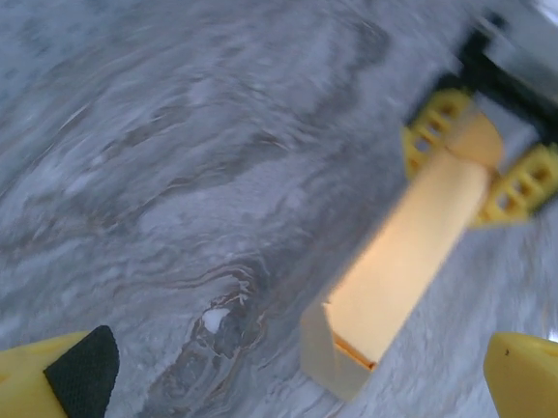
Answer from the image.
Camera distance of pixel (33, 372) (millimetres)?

70mm

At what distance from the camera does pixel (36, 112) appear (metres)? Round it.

0.48m

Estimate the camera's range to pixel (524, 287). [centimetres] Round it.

29cm

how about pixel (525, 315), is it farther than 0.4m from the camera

no

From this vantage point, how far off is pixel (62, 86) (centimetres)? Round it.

51cm

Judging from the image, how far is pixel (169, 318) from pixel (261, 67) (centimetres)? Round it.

33cm

